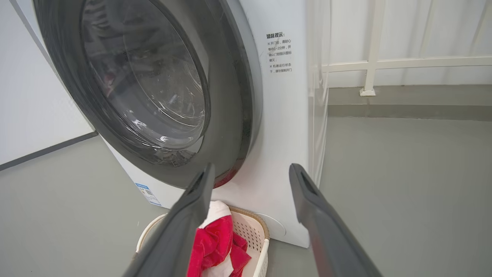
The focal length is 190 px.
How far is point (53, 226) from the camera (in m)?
0.751
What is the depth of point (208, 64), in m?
0.252
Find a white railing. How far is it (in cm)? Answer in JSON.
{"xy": [371, 64], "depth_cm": 94.3}
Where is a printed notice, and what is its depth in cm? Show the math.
Location: (279, 58)
Edge pixels: (268, 53), (292, 52)
Size in pixels = √((292 − 268)² + (53 − 52)²) = 24 px
True size ≈ 3.1 cm
Distance from the camera = focal length × true size / size in pixels = 190 × 3.1 / 24 = 24.5 cm
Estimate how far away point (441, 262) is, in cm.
40.0
